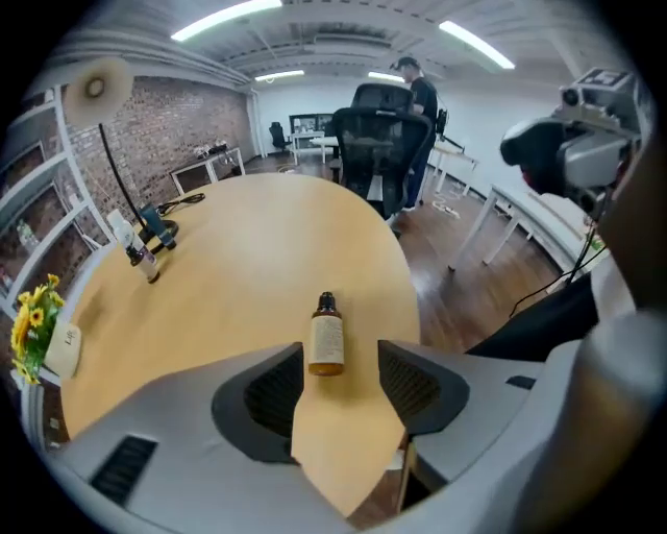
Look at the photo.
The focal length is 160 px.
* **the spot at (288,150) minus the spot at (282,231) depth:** 4.305 m
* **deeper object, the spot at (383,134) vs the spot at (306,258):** the spot at (383,134)
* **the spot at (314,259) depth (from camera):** 0.238 m
